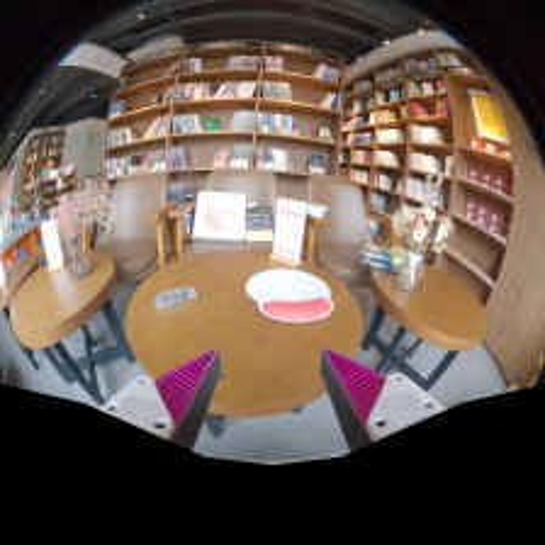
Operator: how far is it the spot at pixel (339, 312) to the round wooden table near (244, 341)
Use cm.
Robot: 25.2 cm.
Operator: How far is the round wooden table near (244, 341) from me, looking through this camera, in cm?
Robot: 40.5 cm.
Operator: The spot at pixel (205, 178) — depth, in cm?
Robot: 213.4 cm.
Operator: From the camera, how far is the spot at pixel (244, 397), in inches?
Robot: 11.4 in.
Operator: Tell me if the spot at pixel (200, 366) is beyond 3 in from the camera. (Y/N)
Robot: Y.
